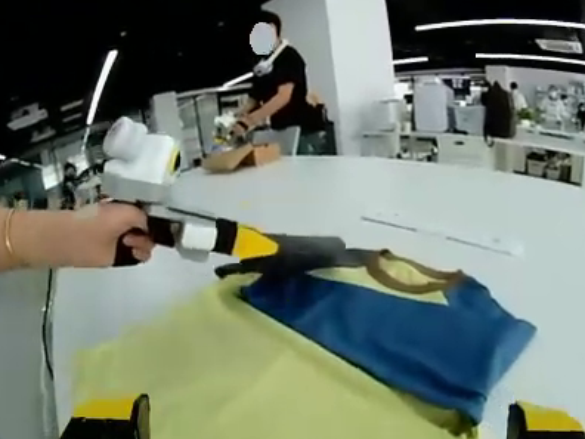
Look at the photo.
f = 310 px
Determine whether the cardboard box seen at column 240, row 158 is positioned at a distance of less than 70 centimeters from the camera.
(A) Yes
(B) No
(B)
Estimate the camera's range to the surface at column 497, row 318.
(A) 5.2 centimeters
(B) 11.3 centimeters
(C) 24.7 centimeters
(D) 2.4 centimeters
(C)
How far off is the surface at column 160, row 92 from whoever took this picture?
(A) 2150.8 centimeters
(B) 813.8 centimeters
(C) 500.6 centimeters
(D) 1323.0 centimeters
(C)
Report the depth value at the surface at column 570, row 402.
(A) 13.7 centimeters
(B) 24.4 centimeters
(A)
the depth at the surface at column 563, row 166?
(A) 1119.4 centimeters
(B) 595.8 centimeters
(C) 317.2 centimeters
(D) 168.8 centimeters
(C)
